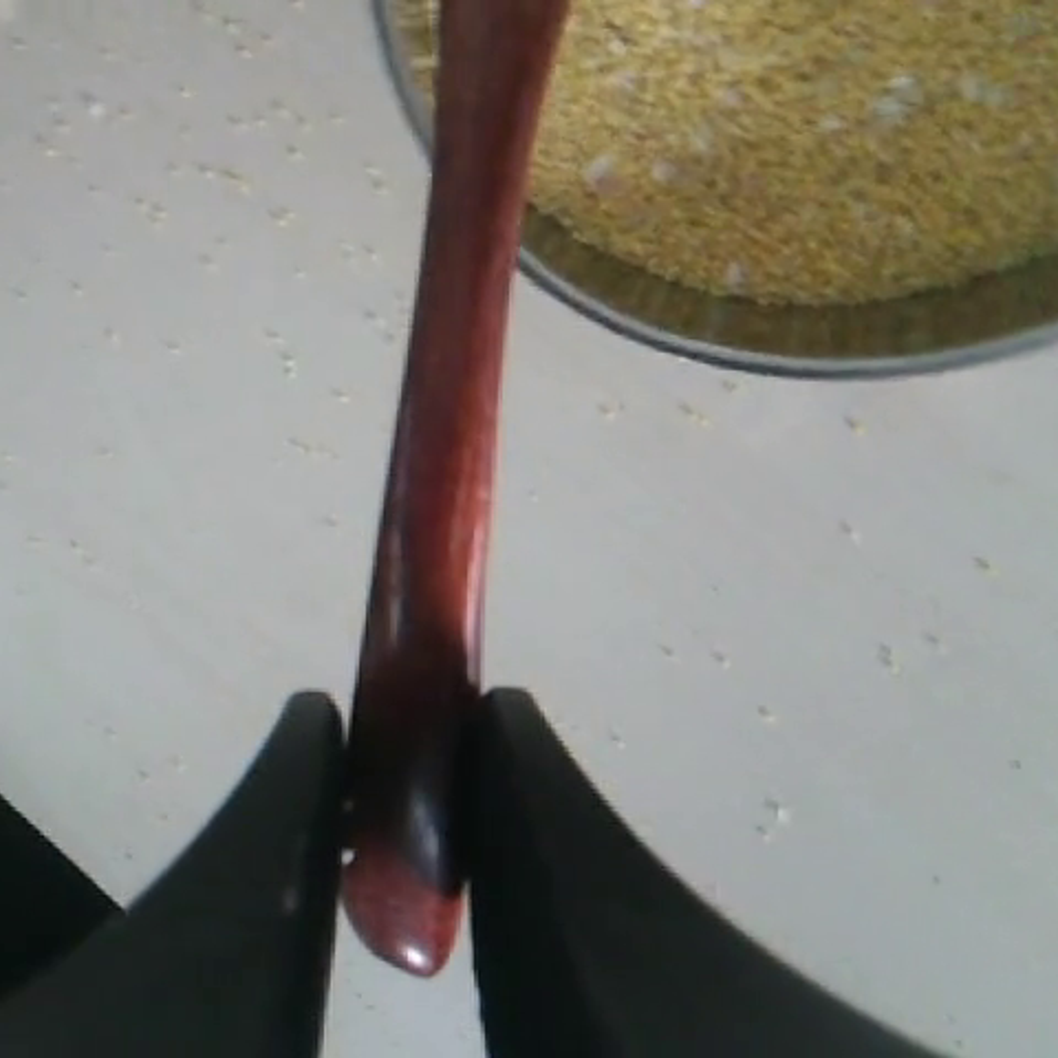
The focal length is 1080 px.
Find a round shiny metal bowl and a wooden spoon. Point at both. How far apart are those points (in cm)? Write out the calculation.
Round shiny metal bowl: pixel (1019, 309), depth: about 14.9 cm
Wooden spoon: pixel (417, 682), depth: about 10.7 cm
Difference across the image: about 9.3 cm
Depth difference = 14.9 - 10.7 = 4.2 cm
Distance = sqrt(difference across the image^2 + depth difference^2) = sqrt(9.3^2 + 4.2^2) = 10.2 cm
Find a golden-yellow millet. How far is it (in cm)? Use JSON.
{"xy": [807, 153], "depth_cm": 16.4}
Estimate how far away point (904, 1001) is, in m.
0.252
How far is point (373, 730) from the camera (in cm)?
10.8
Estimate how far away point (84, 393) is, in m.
0.270
